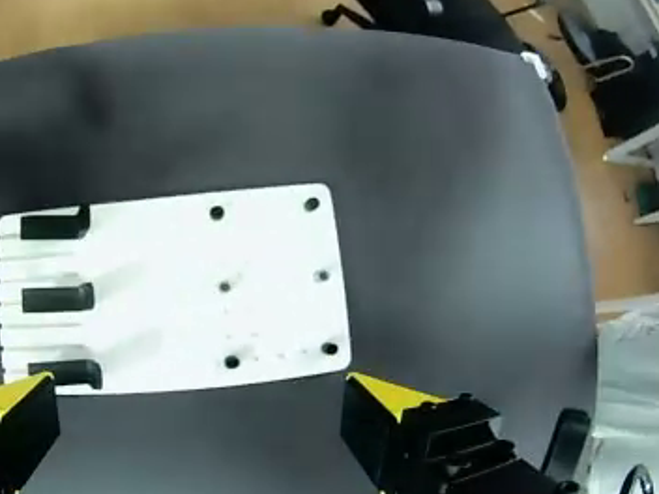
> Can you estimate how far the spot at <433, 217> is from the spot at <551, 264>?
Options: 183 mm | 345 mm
183 mm
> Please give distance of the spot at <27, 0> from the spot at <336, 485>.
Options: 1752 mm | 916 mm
1752 mm
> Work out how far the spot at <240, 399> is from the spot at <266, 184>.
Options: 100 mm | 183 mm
183 mm
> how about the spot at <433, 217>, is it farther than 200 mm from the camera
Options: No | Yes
Yes
